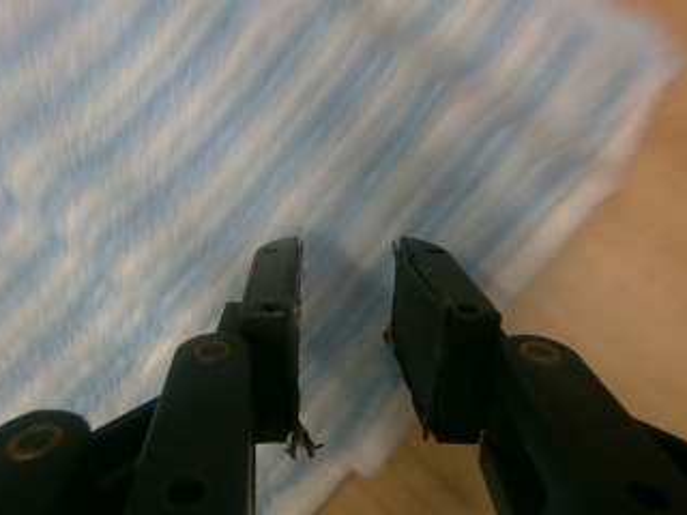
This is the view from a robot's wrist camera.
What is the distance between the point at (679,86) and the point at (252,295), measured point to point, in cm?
13.3 cm

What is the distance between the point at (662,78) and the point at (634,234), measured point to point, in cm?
4.5 cm

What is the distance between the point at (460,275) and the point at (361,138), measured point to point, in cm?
5.9 cm

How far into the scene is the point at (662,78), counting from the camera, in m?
0.137 m

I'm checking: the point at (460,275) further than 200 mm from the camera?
no

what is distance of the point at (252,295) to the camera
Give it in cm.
8.0 cm

